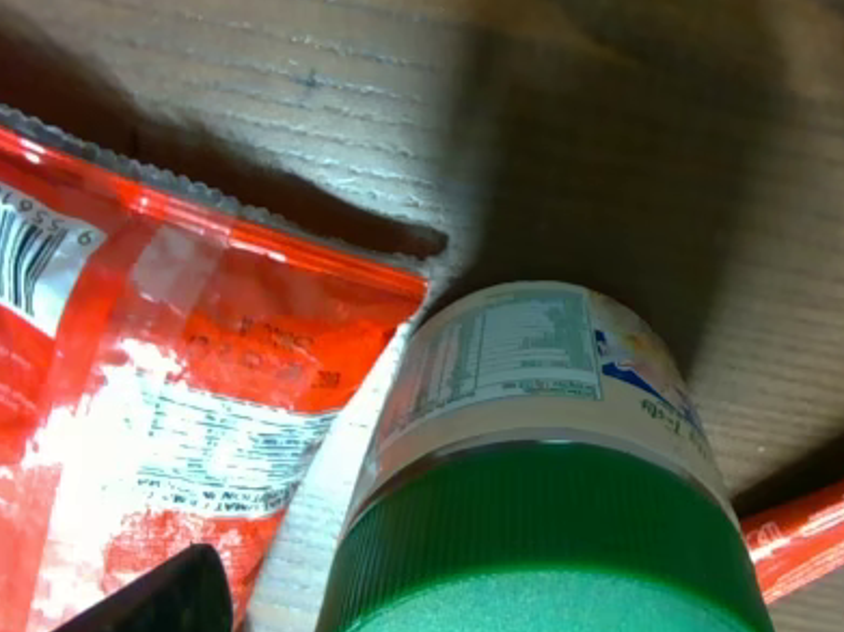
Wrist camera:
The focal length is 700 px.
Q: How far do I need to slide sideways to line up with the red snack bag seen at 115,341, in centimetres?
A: Looks like 7.2 centimetres to the left.
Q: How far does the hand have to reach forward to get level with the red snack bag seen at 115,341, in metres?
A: Roughly 0.039 metres ahead of the tips.
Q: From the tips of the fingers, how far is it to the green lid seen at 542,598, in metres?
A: roughly 0.017 metres
